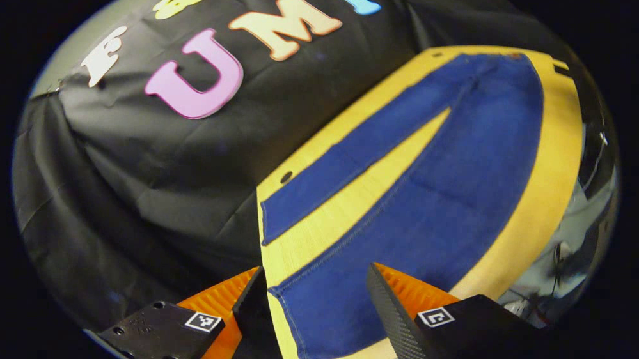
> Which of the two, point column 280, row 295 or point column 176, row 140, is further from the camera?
point column 176, row 140
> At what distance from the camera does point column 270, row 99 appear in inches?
23.9
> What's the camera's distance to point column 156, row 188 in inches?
22.7
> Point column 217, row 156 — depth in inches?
24.9
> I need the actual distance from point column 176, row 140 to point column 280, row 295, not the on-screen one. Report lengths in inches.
23.9
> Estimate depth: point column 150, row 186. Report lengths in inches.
22.2
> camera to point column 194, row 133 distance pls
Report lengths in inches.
22.2
